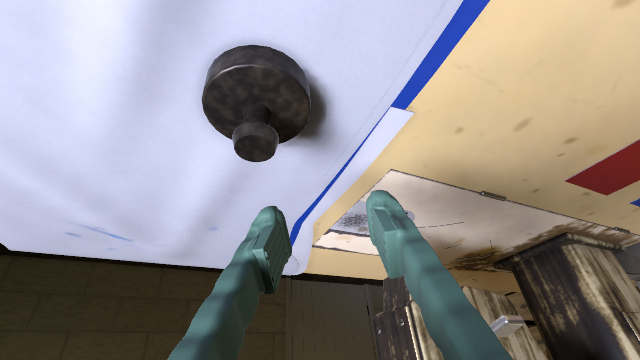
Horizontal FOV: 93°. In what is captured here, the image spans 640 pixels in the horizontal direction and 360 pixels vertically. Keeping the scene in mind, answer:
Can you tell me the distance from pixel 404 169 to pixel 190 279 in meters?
2.538

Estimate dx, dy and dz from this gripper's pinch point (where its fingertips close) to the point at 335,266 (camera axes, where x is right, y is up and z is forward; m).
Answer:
(0.019, -0.105, 0.288)

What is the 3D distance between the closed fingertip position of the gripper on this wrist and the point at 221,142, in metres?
0.107

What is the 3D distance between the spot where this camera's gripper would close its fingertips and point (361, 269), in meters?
0.333

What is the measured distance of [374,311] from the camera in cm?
297.7

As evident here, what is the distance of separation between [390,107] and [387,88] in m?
0.017

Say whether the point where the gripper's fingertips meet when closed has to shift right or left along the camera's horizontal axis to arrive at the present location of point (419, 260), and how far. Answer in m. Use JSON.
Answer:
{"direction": "right", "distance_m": 0.033}

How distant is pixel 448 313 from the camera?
89 mm

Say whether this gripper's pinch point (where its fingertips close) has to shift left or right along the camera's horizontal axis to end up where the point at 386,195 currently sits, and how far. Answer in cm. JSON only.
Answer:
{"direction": "right", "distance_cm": 3.0}

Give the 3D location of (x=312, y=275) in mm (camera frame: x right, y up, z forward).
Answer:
(-68, -863, 2768)

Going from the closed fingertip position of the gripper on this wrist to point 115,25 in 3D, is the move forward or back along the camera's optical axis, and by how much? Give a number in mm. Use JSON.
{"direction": "back", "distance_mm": 24}

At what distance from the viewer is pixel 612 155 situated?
0.914ft

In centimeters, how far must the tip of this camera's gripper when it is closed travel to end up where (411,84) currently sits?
10.6

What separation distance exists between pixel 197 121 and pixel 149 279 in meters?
2.529

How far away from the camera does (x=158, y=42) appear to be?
0.527 ft

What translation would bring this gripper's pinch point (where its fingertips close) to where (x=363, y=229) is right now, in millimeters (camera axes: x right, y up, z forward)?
(47, -33, 191)

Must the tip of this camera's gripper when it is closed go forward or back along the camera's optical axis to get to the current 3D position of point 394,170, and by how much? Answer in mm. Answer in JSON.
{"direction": "forward", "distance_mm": 101}

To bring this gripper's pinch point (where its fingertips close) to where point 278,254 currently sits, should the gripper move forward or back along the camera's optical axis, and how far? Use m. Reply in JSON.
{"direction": "back", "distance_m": 0.019}

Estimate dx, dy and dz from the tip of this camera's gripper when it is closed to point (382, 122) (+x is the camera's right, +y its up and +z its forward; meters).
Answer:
(0.041, 0.068, 0.048)

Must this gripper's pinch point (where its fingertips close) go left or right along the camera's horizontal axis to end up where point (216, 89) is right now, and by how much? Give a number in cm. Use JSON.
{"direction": "left", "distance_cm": 6.1}
